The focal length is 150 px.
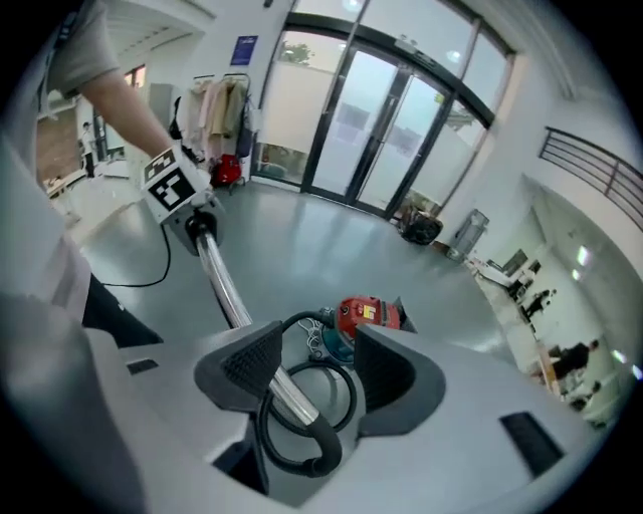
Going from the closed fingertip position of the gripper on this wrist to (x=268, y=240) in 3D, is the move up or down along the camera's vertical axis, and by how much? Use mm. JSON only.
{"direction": "up", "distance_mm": 156}

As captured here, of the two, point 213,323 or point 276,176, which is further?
point 276,176

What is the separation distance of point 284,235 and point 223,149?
5.243 ft

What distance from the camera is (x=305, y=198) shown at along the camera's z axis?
2475mm

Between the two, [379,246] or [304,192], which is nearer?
[379,246]

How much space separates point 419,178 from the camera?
2234mm

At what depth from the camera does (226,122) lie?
4.216 ft

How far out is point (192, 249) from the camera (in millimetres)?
271

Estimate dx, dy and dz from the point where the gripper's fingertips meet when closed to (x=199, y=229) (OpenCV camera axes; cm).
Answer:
(-24.1, -9.8, 16.9)

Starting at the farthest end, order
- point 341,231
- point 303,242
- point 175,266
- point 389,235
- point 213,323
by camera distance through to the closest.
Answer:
point 389,235, point 341,231, point 303,242, point 175,266, point 213,323

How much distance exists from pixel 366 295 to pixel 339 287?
0.268m

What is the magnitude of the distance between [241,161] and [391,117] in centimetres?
230.1

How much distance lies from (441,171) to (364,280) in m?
2.532

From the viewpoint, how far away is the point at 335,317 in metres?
0.711

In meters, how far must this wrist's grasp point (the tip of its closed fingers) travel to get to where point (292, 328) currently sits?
0.956

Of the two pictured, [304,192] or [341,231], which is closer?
[341,231]

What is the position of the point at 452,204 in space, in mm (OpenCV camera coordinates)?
(2588, -880, 2246)

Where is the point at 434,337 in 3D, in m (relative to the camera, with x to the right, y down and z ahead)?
(1.144, 0.846, 1.131)

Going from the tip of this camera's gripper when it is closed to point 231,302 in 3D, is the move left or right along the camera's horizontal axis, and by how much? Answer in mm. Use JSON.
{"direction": "left", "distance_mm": 132}

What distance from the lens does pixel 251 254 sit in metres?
1.299

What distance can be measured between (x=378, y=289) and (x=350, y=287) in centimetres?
31.8

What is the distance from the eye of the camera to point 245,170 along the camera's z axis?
213.9 cm

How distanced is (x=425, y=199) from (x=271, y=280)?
9.972 feet

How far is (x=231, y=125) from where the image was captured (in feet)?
4.419

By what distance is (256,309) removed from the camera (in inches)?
37.66

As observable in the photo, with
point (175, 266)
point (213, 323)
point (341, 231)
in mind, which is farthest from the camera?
point (341, 231)

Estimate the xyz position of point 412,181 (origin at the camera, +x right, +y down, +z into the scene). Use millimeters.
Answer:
(1678, -1212, 2258)
